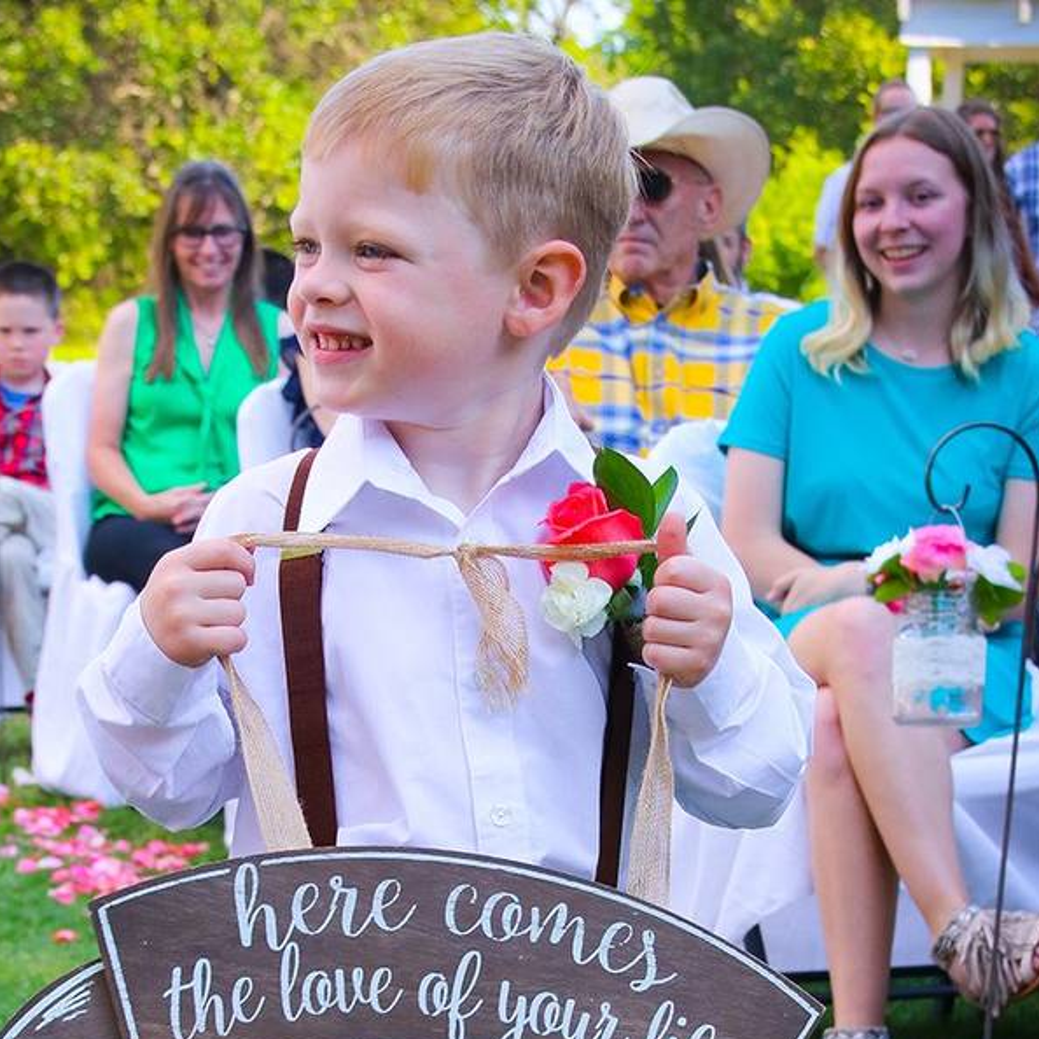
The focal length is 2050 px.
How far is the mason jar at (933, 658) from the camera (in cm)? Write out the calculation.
Edge pixels: (938, 589), (938, 726)
Actual size: about 21.4 cm
Size in pixels = 726 - 589 = 137 px
Depth = focal length * actual size / size in pixels = 2050 * 21.4 / 137 = 320.2 cm
